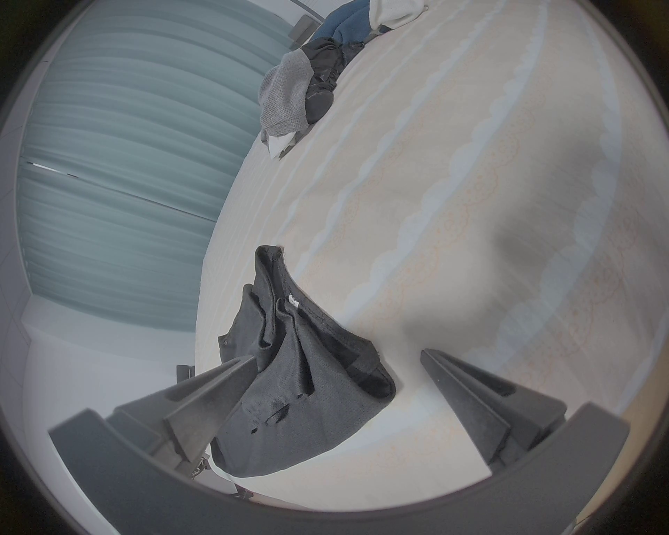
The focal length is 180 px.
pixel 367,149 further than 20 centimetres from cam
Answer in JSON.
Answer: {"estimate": false}
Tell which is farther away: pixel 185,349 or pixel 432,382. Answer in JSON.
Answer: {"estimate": "pixel 185,349"}
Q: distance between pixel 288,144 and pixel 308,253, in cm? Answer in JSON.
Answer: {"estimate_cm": 24.4}
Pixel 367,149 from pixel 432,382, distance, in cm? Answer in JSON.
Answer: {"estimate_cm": 18.7}
